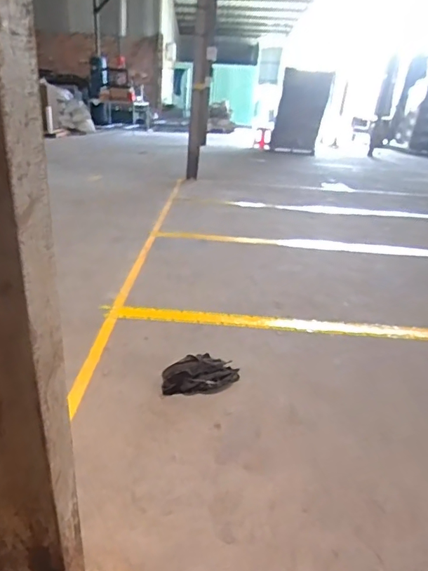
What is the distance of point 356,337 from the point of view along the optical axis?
2.111 metres

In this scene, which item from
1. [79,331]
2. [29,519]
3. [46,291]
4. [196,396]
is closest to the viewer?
[46,291]

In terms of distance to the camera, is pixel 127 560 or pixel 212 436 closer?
pixel 127 560

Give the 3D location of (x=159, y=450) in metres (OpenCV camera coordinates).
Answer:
(-0.159, 0.485, 1.231)

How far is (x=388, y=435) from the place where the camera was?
1.456 meters

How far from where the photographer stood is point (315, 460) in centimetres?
124.7

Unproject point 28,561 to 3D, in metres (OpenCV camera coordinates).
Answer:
(-0.318, 0.470, 0.664)

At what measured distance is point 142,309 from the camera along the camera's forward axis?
2.150m

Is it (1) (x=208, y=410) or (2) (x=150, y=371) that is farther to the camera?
(2) (x=150, y=371)

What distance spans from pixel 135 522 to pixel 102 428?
1.192 feet

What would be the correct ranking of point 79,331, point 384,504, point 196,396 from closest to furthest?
1. point 384,504
2. point 196,396
3. point 79,331

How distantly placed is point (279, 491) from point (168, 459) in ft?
1.055

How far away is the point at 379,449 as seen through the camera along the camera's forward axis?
1.389 meters

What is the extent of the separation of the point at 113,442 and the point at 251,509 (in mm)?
448

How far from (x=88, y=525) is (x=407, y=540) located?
2.543 ft

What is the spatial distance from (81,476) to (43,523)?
48.2 centimetres

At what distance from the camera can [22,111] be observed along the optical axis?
436mm

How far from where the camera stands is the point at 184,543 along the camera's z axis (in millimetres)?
930

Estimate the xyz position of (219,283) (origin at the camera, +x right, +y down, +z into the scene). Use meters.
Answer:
(0.020, 0.019, 2.546)

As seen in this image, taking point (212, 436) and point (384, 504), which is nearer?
point (384, 504)

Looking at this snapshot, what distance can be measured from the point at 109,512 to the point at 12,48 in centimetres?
94.6

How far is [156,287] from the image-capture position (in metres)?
2.445

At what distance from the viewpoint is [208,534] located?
0.961 metres
